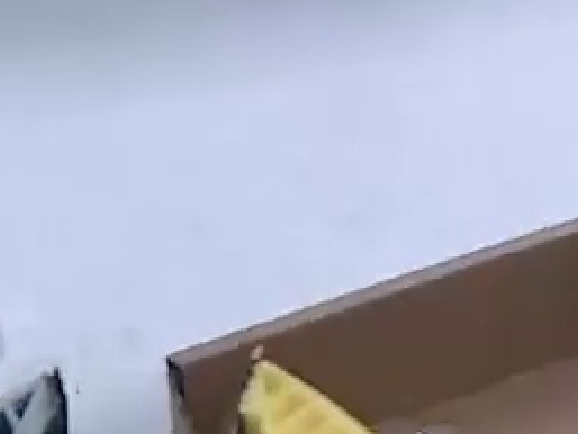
Which of the spot at (142, 70) or the spot at (187, 430) is the shorter distance from the camera? Tell me briefly.
=> The spot at (187, 430) is nearer the lens.
Tell me the distance from the camera to the spot at (563, 385). In inches, please. Tell me briefly.
=> Estimated at 11.2 in.
how about the spot at (160, 138), is it farther than 20 in from the camera
=> nope
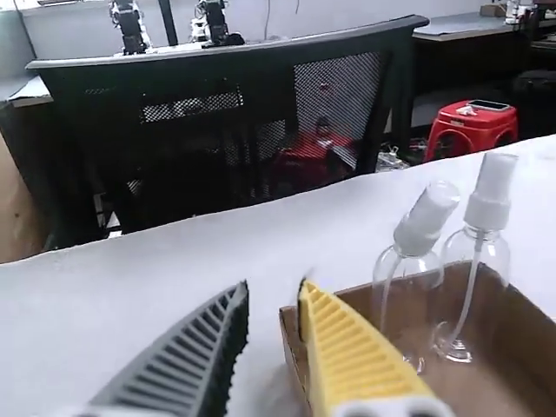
Which of the spot at (208, 321) or the spot at (102, 23) is the shorter distance from the camera? Tell me briefly.
=> The spot at (208, 321) is nearer the lens.
Tell me the distance from the camera to the spot at (364, 106). In inches, please. Tell me briefly.
=> Estimated at 25.4 in.
how about the spot at (213, 309), is it farther than 2 in from the camera
=> yep
